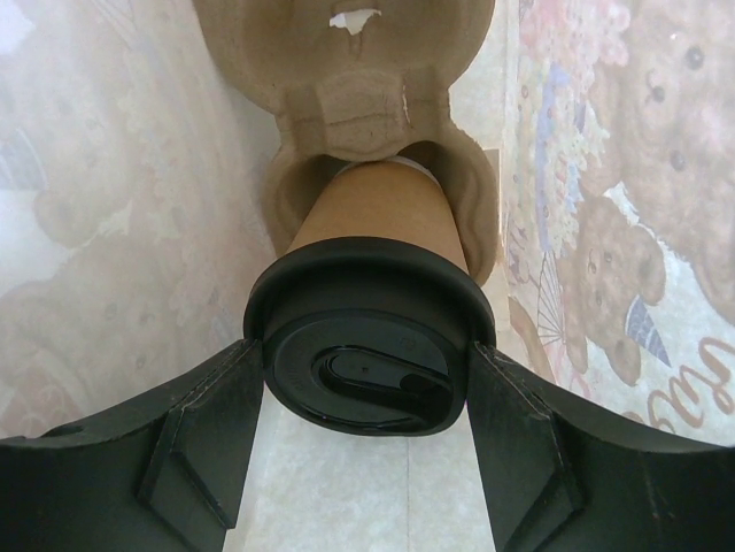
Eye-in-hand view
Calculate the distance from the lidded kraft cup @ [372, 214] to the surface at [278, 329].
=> 0.051 m
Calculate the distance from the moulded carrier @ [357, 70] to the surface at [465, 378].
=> 0.130 m
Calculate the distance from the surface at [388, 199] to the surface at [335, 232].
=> 0.030 m
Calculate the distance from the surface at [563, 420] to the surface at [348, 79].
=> 0.157 m
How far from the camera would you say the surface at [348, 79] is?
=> 0.187 m
